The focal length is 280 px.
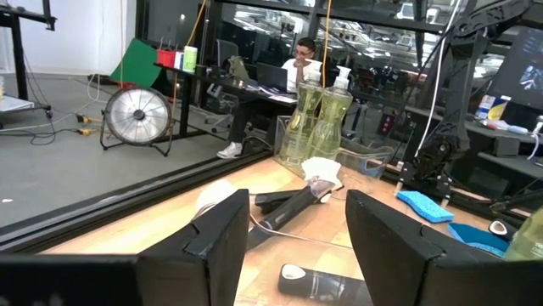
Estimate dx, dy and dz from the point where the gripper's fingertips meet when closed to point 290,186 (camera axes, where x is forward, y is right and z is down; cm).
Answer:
(44.3, 2.3, 4.3)

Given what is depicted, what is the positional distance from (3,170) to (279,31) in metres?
3.31

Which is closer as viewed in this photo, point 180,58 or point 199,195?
point 199,195

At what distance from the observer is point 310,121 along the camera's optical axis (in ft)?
2.15

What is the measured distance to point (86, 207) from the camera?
343mm

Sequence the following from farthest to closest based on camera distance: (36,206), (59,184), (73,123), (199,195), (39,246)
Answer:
(73,123), (59,184), (36,206), (199,195), (39,246)

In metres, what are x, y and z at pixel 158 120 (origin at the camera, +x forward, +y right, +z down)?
(2.825, -1.193, -0.364)

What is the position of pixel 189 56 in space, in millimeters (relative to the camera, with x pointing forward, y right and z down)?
(2849, -877, -1030)

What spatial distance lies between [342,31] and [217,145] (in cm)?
213.4

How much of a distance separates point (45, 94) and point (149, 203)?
459.1cm

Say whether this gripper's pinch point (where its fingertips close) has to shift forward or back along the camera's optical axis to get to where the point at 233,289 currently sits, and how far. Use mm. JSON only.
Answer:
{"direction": "back", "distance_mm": 25}

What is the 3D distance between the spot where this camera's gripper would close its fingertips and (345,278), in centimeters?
25.2

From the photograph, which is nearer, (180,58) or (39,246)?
(39,246)

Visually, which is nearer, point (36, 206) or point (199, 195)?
point (199, 195)

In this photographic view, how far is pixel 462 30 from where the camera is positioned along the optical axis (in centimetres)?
61.4

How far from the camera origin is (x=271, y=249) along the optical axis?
1.200ft

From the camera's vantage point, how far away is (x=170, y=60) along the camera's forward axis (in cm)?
293.9

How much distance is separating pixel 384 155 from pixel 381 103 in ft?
8.95

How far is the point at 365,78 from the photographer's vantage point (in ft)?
11.18

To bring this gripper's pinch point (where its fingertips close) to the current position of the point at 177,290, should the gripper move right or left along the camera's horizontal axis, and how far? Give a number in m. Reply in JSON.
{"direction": "left", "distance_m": 0.027}

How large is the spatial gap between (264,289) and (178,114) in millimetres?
3698

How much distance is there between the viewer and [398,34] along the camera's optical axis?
320.8 centimetres

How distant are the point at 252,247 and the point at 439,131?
0.55 metres

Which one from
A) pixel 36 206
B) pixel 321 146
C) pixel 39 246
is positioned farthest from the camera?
pixel 36 206

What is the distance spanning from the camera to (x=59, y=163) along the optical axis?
7.284ft

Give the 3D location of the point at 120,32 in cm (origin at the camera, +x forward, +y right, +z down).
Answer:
(499.8, -281.1, -225.4)

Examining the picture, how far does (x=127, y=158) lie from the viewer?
2579 millimetres
